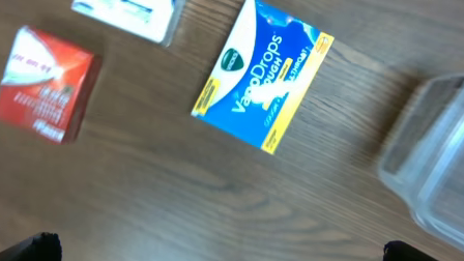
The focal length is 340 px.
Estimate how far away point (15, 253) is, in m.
0.077
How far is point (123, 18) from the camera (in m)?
0.280
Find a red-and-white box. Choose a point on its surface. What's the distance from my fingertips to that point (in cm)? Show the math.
Where the fingertips would meet: pixel (215, 252), depth ≈ 9.5 cm
Red-and-white box: pixel (51, 71), depth ≈ 29.5 cm
Ahead = object depth − fingertip depth = 29.5 − 9.5 = 20.0 cm
Right of the fingertips ≈ -14.7 cm
Down from the fingertips ≈ -8.8 cm
Total distance = √(ahead² + right² + down²) = √(20.0² + (-14.7)² + (-8.8)²) = 26.3 cm
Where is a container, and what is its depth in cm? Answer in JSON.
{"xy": [463, 164], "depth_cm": 31.1}
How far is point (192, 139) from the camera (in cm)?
32.4
